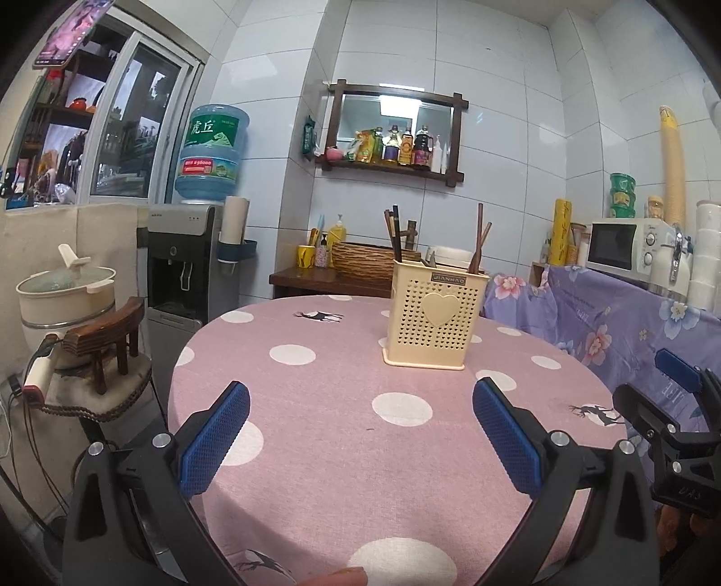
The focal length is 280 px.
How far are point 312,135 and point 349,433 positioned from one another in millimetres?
1220

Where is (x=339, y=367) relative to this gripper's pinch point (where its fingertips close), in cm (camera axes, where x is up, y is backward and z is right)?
(-5.8, -25.5, -3.0)

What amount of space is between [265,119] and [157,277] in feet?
2.607

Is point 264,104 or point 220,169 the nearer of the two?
point 220,169

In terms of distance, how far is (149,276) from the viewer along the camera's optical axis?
847mm

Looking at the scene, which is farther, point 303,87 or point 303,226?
point 303,226

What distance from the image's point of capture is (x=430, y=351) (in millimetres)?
408

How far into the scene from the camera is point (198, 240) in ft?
2.630

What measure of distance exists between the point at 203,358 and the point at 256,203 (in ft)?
2.875

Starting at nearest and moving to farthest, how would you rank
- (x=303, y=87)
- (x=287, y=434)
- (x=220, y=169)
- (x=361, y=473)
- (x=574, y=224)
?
(x=361, y=473) → (x=287, y=434) → (x=220, y=169) → (x=303, y=87) → (x=574, y=224)

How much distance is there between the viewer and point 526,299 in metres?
0.924

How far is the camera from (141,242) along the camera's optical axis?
2.623 ft

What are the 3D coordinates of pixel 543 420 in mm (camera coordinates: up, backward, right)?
(-152, -277, 235)

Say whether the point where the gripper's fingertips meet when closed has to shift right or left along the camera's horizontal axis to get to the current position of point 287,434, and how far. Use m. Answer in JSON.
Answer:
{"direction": "left", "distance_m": 0.070}

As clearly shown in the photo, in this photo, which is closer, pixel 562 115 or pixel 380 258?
pixel 380 258

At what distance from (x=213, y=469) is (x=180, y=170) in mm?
1104

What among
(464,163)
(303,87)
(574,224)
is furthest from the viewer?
(464,163)

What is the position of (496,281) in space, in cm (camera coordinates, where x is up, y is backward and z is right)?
(8.4, -100.5, 53.5)

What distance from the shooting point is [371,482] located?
0.190m

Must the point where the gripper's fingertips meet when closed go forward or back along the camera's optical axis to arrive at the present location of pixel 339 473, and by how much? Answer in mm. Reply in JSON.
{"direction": "forward", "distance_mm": 66}

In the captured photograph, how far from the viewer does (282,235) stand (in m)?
1.107

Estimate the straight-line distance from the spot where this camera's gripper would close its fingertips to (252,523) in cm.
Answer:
13.6

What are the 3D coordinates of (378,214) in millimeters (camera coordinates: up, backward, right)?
(457, -1391, 87)

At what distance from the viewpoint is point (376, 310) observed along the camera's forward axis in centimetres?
71.1

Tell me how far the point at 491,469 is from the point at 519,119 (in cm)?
175.9

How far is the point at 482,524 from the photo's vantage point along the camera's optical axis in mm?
142

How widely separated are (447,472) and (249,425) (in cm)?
19.1
